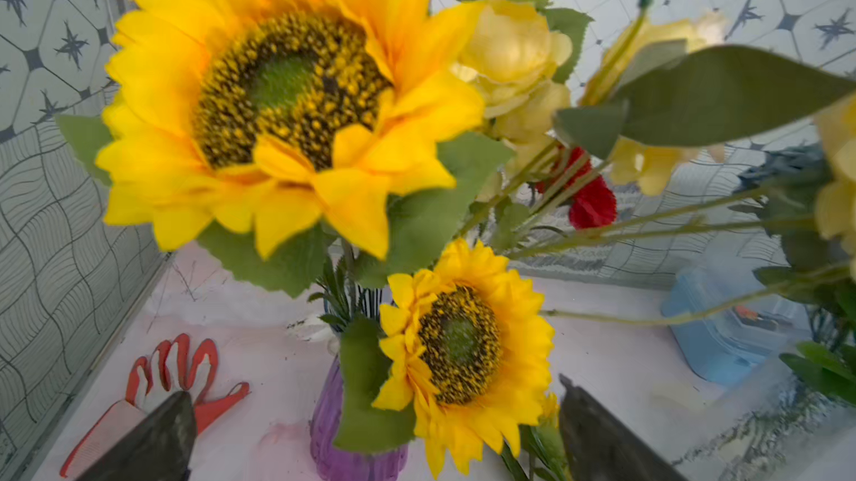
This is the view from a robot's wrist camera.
Query: which closer to fingertip, the small sunflower at (469,343) or the big sunflower at (283,113)
Result: That would be the big sunflower.
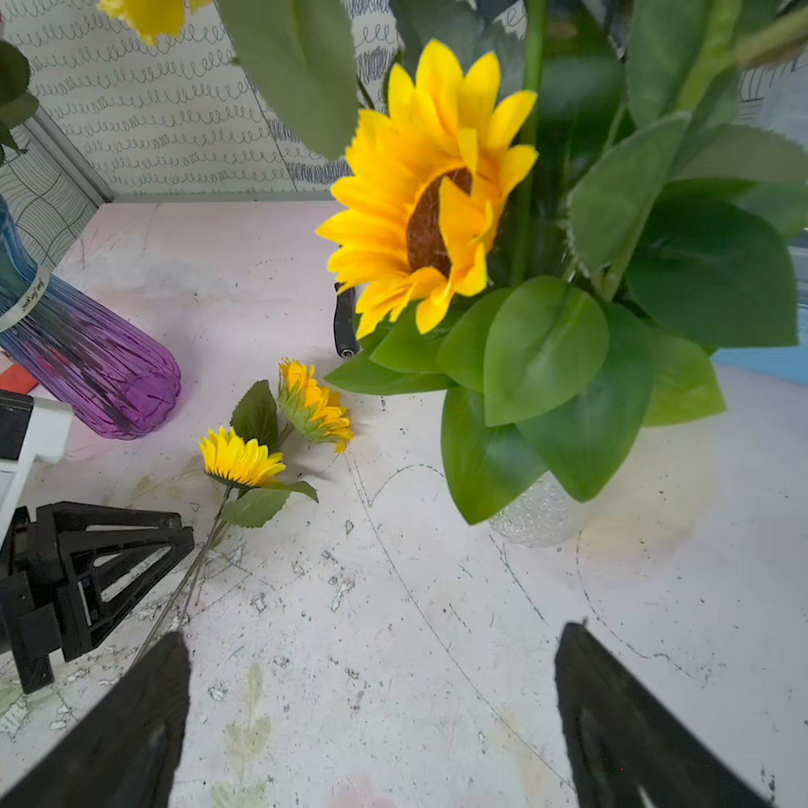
Query: which closer to fingertip, the big sunflower at (455,130) or the small sunflower at (312,408)
Result: That would be the big sunflower.
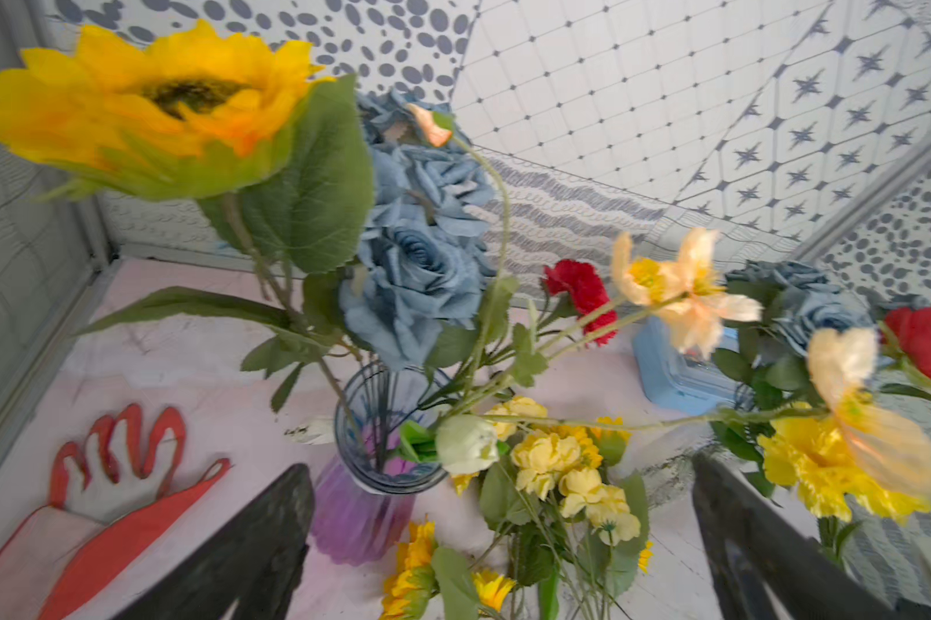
Query: which closer to fingertip, the vase or the small sunflower at (161,122)
Result: That would be the small sunflower.
